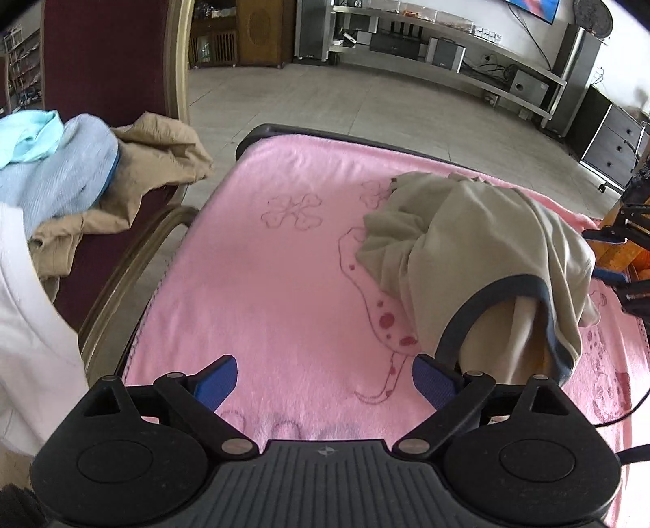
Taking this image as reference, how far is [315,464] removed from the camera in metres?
0.06

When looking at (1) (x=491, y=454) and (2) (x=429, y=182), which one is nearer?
(1) (x=491, y=454)

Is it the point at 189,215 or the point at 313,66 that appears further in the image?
the point at 313,66

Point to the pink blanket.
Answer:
(293, 260)

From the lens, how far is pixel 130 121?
29.1 centimetres

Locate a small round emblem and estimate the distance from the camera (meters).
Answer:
[326,451], 0.059 meters

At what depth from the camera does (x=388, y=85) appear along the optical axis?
160.5 centimetres

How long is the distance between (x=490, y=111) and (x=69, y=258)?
7.592 ft

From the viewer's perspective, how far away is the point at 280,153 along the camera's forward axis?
39.5cm

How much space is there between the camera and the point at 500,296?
204 mm

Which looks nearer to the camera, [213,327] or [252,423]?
[252,423]

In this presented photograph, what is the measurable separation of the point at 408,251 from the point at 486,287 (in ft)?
0.25

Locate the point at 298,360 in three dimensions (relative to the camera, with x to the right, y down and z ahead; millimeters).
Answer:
(-24, 60, 241)

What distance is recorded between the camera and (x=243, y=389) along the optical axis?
224 millimetres

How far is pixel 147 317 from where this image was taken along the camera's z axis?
0.24 metres

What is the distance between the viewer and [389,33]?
58.72 inches

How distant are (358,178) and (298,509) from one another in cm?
37.8

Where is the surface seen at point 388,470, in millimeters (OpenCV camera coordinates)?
(12, 37, 52)

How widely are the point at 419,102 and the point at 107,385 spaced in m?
1.92
